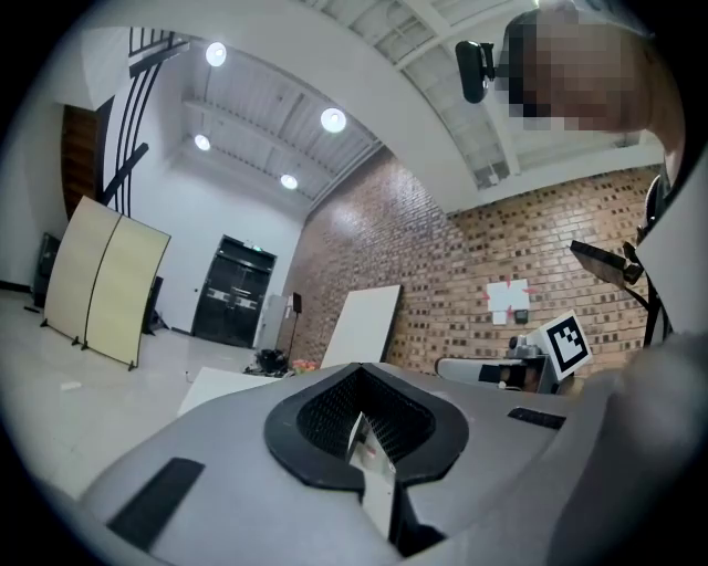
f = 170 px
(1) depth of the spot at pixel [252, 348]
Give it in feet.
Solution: 15 feet
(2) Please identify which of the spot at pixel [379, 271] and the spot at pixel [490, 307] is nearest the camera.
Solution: the spot at pixel [490, 307]
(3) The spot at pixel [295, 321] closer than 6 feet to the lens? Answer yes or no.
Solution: no
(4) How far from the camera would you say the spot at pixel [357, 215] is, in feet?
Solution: 10 feet
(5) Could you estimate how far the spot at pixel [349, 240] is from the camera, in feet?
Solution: 10 feet
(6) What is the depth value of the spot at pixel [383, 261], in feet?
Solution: 7 feet
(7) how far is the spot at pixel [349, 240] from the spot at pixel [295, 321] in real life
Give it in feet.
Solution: 7 feet
